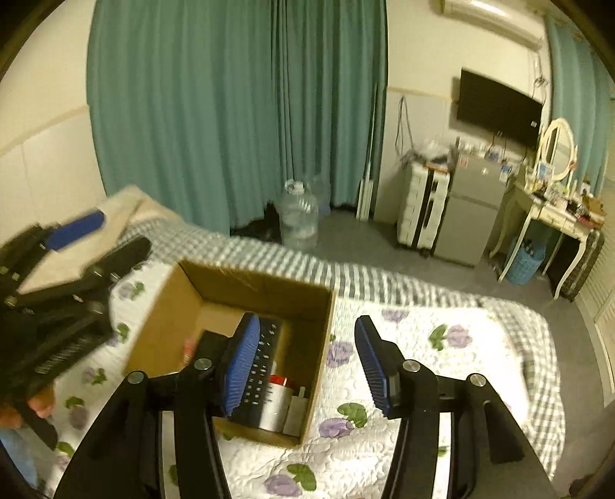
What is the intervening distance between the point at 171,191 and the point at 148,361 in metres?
1.179

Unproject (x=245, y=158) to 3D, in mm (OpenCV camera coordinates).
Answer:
(-461, -738, 1611)

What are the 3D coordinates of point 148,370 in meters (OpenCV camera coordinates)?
(-0.208, 0.148, 0.234)

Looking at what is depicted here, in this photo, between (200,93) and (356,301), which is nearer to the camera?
(356,301)

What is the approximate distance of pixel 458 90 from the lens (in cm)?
115.0

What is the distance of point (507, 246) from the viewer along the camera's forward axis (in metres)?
1.454

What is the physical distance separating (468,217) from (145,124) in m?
1.987

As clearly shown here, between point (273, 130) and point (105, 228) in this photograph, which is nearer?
point (105, 228)

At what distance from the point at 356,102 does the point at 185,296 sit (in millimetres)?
1930

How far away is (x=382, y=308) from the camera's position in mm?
367

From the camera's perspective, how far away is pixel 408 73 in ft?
4.119

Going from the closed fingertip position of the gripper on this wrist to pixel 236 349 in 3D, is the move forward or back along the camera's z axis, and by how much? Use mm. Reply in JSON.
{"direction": "back", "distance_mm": 48}

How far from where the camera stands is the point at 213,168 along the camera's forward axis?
1.350 meters

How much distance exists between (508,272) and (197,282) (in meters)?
1.940

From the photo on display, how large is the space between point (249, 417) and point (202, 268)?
0.201 metres

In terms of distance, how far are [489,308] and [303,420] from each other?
0.377 m

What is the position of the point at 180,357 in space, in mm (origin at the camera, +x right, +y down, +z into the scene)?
(-196, 154, 306)

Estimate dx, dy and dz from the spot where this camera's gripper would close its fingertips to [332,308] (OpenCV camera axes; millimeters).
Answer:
(27, 19, 130)

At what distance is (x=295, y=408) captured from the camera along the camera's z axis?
0.801 ft

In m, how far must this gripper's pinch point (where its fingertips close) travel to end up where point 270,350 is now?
0.178

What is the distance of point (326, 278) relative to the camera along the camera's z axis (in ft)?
1.393

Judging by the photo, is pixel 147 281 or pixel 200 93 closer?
pixel 147 281

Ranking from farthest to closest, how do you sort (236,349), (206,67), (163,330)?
(206,67)
(163,330)
(236,349)

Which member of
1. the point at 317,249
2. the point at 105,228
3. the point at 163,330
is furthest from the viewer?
the point at 317,249

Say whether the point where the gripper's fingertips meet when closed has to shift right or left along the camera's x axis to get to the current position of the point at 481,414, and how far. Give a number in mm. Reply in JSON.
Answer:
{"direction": "right", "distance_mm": 52}

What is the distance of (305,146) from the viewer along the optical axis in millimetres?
1959

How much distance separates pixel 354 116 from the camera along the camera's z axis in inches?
66.38
